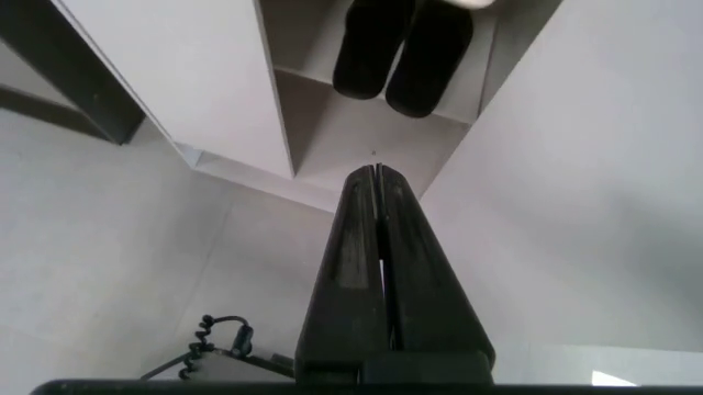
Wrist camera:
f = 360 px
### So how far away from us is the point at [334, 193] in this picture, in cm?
It's about 74.1 centimetres away.

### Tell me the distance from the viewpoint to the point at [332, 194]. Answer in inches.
That's 29.3 inches.

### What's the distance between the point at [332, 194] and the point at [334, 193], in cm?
Straight line: 0.6 centimetres.

